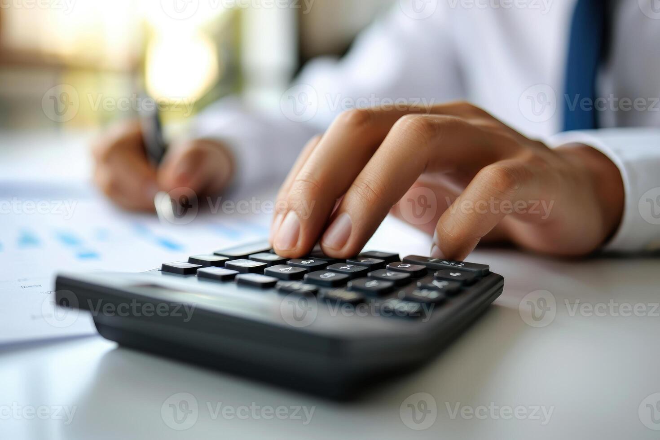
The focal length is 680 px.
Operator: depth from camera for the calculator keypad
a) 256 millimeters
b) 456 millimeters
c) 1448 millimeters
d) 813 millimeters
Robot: a
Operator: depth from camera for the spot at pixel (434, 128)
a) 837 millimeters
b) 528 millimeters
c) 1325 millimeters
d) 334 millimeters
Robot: d
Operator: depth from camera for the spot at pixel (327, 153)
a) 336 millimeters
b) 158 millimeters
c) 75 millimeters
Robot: a
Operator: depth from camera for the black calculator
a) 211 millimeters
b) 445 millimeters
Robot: a
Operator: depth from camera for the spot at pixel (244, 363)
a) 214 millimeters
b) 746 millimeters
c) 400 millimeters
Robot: a
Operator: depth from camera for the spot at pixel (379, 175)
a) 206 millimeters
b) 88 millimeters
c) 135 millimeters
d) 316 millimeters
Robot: d
